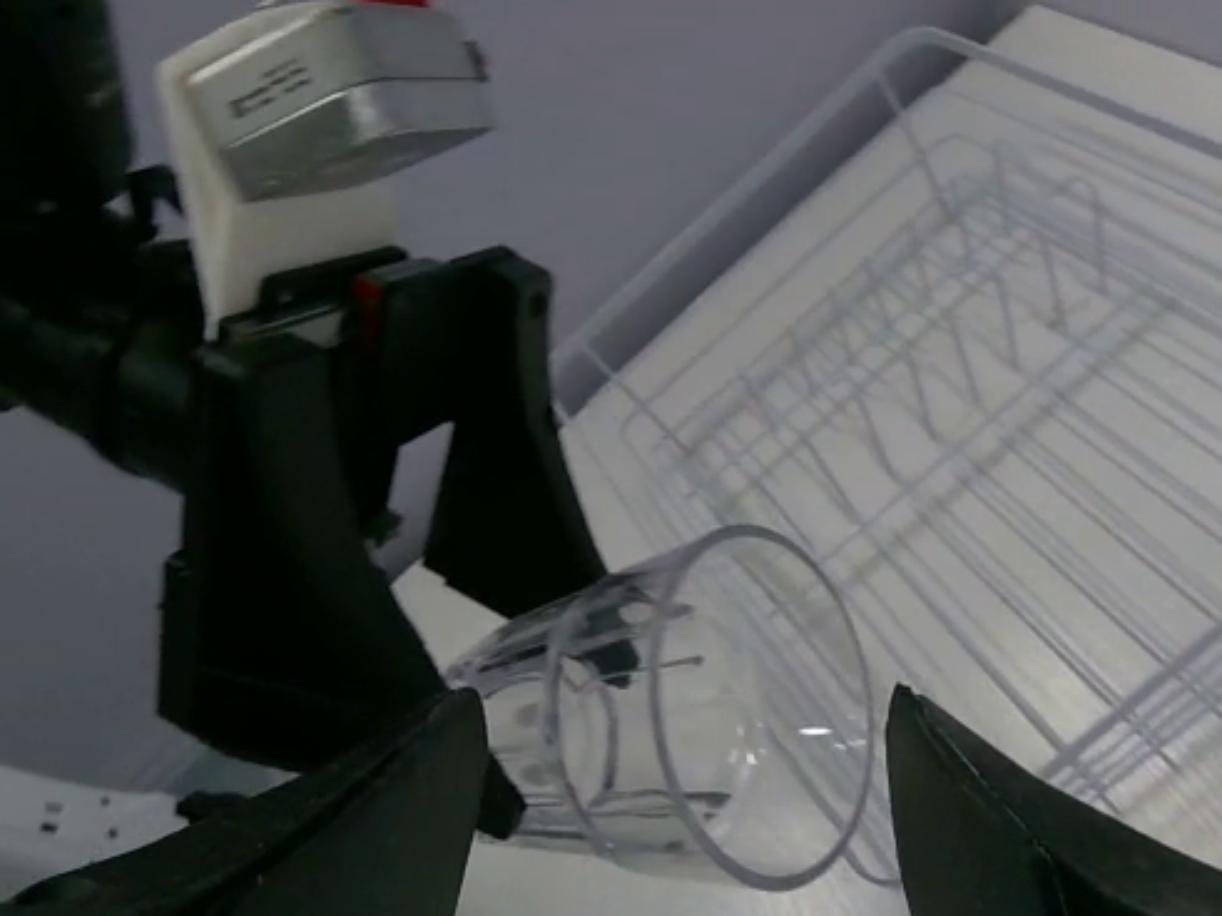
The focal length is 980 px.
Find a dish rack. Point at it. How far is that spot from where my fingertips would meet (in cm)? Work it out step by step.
Where the fingertips would meet: at (681, 710), depth ≈ 14.9 cm
Dish rack: at (1113, 409), depth ≈ 51.3 cm
Ahead = object depth - fingertip depth = 51.3 - 14.9 = 36.4 cm
Right of the fingertips ≈ 21.4 cm
Down from the fingertips ≈ -11.3 cm
Straight-line distance = sqrt(ahead^2 + right^2 + down^2) = sqrt(36.4^2 + 21.4^2 + (-11.3)^2) = 43.7 cm
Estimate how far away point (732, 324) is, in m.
0.71
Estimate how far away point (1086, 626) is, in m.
0.47
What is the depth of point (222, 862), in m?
0.08
